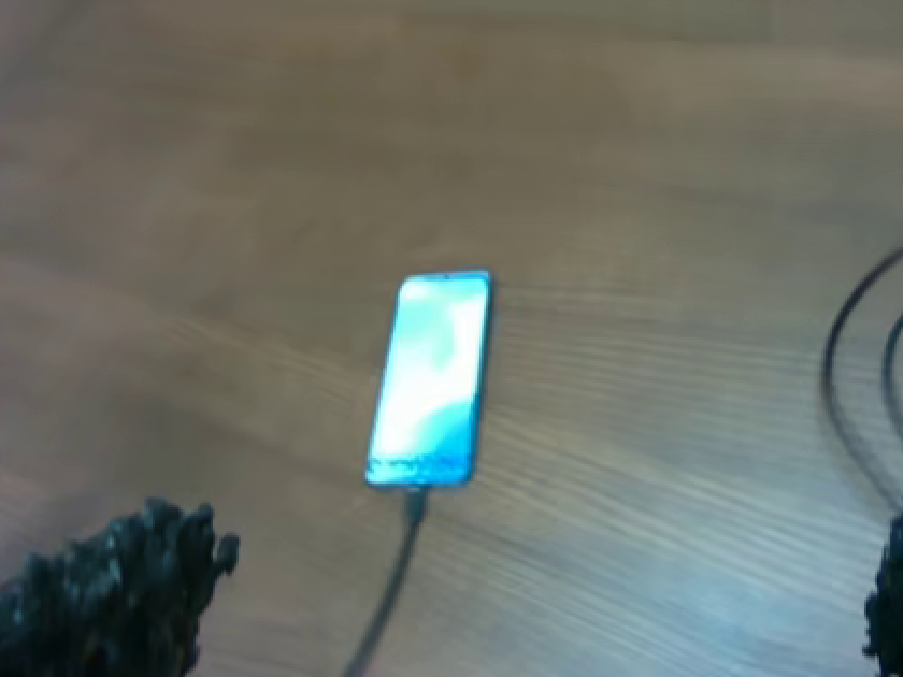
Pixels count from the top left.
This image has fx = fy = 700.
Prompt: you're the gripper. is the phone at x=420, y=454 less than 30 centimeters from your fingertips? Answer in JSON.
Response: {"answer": false}

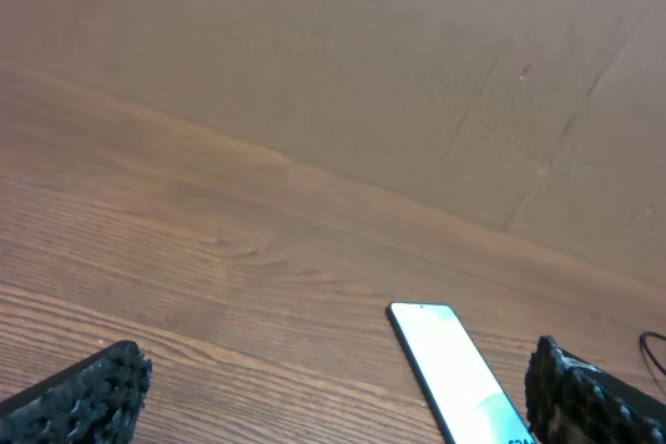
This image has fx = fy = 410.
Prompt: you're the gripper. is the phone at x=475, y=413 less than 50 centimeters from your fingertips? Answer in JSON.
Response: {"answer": true}

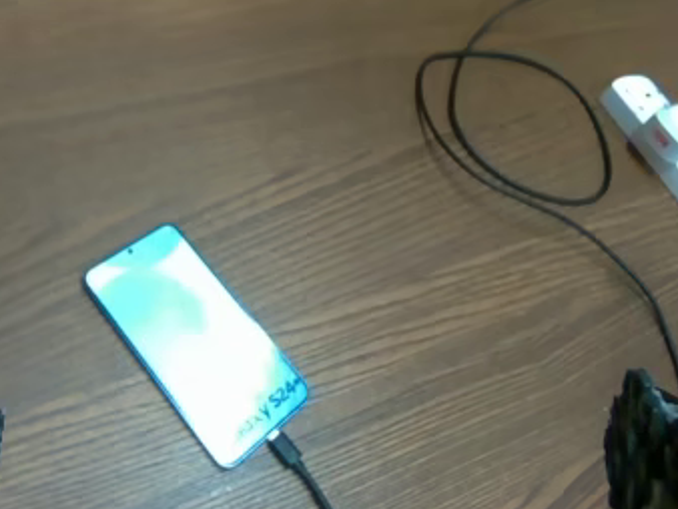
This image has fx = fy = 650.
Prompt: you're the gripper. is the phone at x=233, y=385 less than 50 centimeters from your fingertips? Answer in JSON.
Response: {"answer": true}

